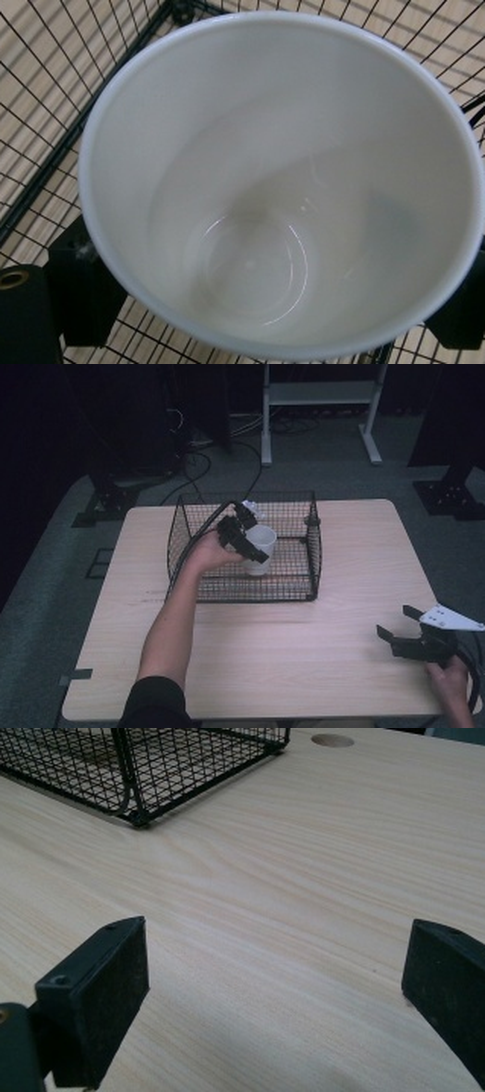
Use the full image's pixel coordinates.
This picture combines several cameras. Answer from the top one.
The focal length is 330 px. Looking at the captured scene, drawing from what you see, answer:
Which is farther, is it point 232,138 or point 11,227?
point 11,227

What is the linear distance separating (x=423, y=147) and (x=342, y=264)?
0.124ft

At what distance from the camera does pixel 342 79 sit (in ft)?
0.23

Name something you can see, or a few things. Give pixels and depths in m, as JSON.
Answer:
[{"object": "cup", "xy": [282, 182], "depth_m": 0.101}]

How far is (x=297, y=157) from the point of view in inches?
3.62

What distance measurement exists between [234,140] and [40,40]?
19.4 cm

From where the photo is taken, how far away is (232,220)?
0.12m

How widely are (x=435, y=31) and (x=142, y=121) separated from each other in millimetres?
258

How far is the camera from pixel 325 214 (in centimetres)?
9.6

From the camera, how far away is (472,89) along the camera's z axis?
23.1cm

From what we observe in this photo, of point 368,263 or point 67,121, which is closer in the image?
point 368,263

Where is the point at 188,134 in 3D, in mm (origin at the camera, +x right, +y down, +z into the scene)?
(-13, -12, 81)

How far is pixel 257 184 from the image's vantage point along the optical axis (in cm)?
10.5

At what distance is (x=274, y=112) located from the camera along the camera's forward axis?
0.08 m

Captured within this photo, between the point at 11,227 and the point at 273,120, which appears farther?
the point at 11,227

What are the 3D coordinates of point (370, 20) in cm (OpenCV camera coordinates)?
(9.2, -11.7, 24.0)

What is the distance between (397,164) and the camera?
0.225ft
